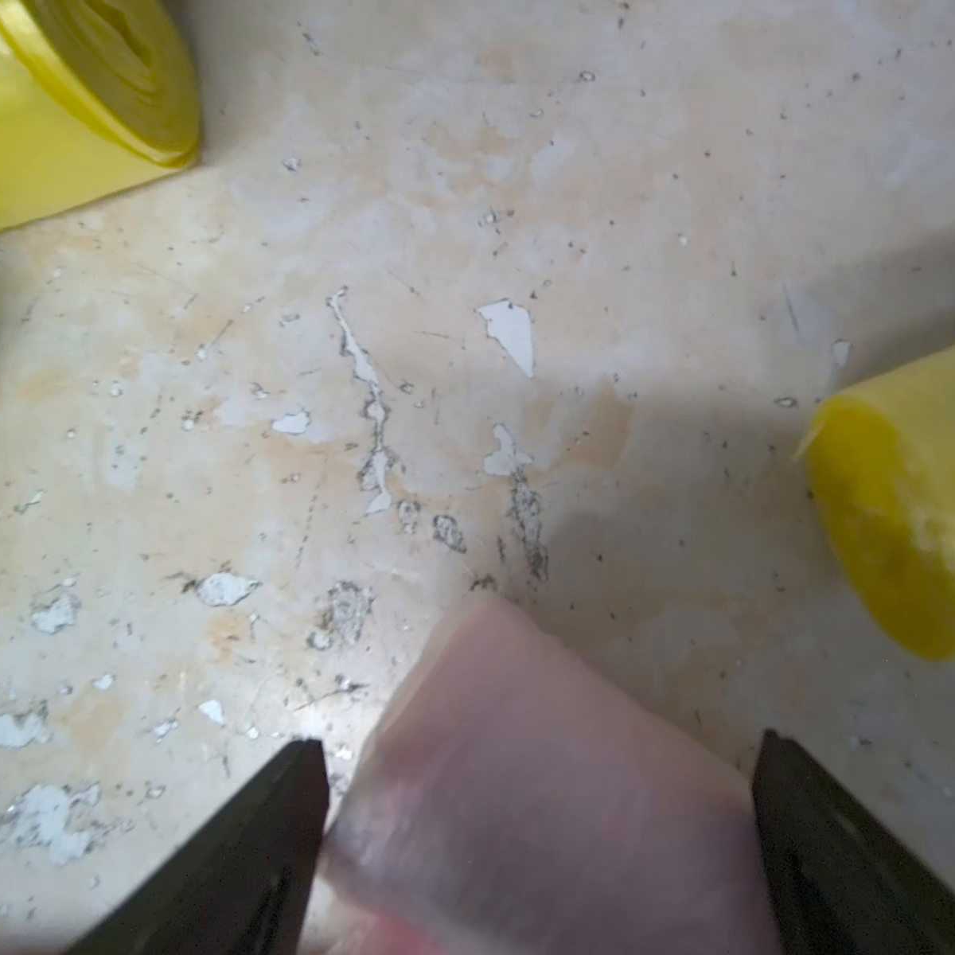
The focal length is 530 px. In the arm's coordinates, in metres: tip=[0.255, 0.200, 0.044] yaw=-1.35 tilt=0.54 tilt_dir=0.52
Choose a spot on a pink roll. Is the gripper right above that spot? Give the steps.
Pink roll: at (547, 785)
Spot straight below the gripper: (528, 769)
Error right in the picture ≈ 0.005 m
Error up in the picture ≈ 0.003 m
Picture right, in the arm's axes = (cos(yaw), sin(yaw)) = (cos(-1.35), sin(-1.35)) = (0.219, -0.976)
Picture up, in the arm's axes = (-sin(yaw), cos(yaw)) = (0.976, 0.219)
Move = error right * picture right + error up * picture up = 0.005 * (0.219, -0.976) + 0.003 * (0.976, 0.219) = (0.004, -0.004) m
Target = tip + move = (0.255, 0.200) + (0.004, -0.004) = (0.259, 0.196) m
Length of the move = sqrt(0.004^2 + (-0.004)^2) = 0.006 m
Lined up (within 0.02 m)? 0.006 < 0.02, so yes
